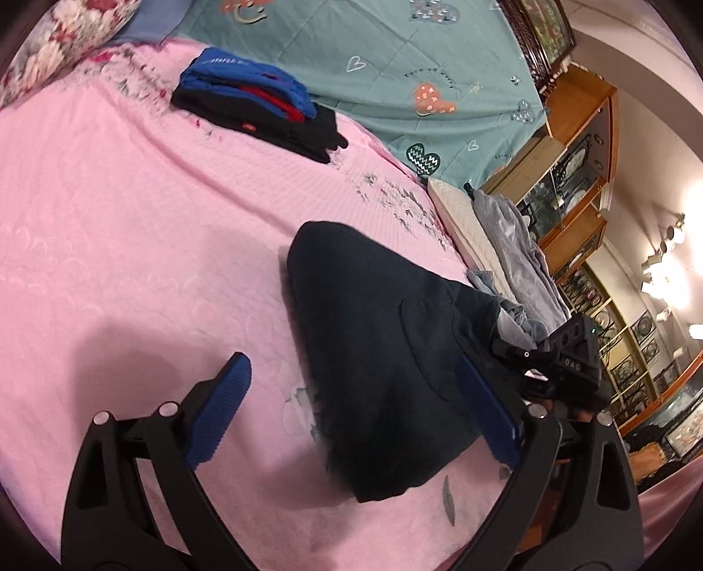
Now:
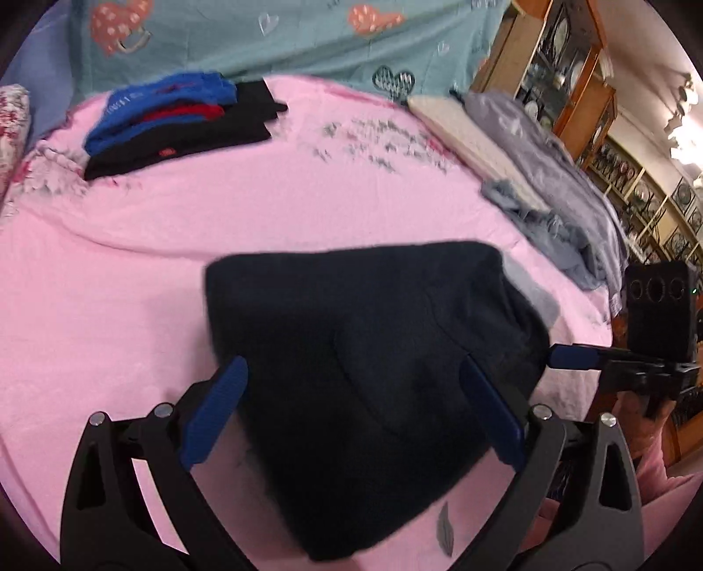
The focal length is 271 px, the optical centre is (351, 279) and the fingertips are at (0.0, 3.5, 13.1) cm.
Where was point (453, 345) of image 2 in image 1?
[459, 350]
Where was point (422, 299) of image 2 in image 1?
[450, 309]
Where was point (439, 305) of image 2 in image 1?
[456, 321]
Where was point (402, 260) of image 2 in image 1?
[436, 279]
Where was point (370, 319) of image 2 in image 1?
[418, 309]
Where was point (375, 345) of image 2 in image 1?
[421, 326]
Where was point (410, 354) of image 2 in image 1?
[439, 343]
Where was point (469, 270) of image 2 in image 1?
[474, 308]
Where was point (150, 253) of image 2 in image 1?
[228, 197]
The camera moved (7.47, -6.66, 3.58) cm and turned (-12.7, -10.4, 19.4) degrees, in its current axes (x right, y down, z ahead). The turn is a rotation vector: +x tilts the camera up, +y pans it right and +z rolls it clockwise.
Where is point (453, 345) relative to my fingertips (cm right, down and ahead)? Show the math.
In image 1: (459, 350)
Lens distortion: small
Corrected for the turn = (459, 350) rotated by (12.7, 10.4, -19.4) degrees = (527, 242)
Disparity in y = 242 - 345 = -103 px
Pixels from centre = 242 - 279 = -37 px
Depth = (focal length × move down - pixels from centre × move ahead) / disparity = (271 × (-6.66) - (-37) × 3.58) / (-103) = (-1804.86 - (-132.46)) / (-103) = -1672.4 / (-103) = 16.2 cm
Right of the camera ≈ 6.6 cm
Down from the camera ≈ 4.3 cm
From the fingertips = (right, down, depth) - fingertips = (6.6, 4.3, 16.2) - (0.0, 3.5, 13.1) = (6.6, 0.8, 3.1) cm
Between the fingers? no
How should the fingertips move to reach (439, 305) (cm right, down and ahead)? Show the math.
In image 1: (456, 321)
Lens distortion: small
Corrected for the turn = (456, 321) rotated by (12.7, 10.4, -19.4) degrees = (516, 213)
Disparity in y = 213 - 305 = -92 px
Pixels from centre = 213 - 279 = -66 px
Depth = (focal length × move down - pixels from centre × move ahead) / disparity = (271 × (-6.66) - (-66) × 3.58) / (-92) = (-1804.86 - (-236.28)) / (-92) = -1568.58 / (-92) = 17.0 cm
Right of the camera ≈ 5.8 cm
Down from the camera ≈ 1.7 cm
From the fingertips = (right, down, depth) - fingertips = (5.8, 1.7, 17.0) - (0.0, 3.5, 13.1) = (5.8, -1.8, 3.9) cm
Between the fingers? no
